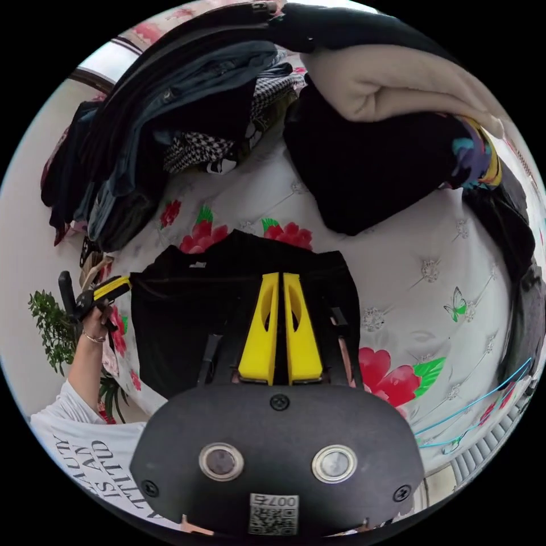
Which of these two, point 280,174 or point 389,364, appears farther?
point 280,174

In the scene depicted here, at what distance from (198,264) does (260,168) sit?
22.8 centimetres

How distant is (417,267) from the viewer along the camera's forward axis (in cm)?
18.2

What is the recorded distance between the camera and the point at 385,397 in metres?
0.17

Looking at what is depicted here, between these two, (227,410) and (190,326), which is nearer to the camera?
(227,410)

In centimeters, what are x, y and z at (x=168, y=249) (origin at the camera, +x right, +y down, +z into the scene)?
(-24.0, -6.5, 31.1)

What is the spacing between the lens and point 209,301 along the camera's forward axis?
267 millimetres

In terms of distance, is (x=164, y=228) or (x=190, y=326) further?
(x=164, y=228)

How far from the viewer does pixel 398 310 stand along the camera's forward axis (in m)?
0.19

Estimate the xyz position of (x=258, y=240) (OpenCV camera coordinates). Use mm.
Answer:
(-25, -62, 251)

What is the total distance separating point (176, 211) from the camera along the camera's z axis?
1.151 ft

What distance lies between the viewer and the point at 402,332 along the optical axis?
18.1 cm

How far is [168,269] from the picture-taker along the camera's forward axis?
12.01 inches

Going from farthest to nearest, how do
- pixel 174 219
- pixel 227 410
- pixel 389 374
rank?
pixel 174 219 → pixel 389 374 → pixel 227 410

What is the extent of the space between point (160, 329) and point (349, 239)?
42.3 cm

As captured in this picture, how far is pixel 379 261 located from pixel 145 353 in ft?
1.83

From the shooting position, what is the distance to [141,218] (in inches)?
14.54

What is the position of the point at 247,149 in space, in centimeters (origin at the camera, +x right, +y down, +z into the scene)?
(-5.6, -27.3, 26.9)

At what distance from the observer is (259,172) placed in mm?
279

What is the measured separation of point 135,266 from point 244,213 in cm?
41.4

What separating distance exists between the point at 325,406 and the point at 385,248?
0.23 meters

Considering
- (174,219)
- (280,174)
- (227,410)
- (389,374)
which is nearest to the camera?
(227,410)

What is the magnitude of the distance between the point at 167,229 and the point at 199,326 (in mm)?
272
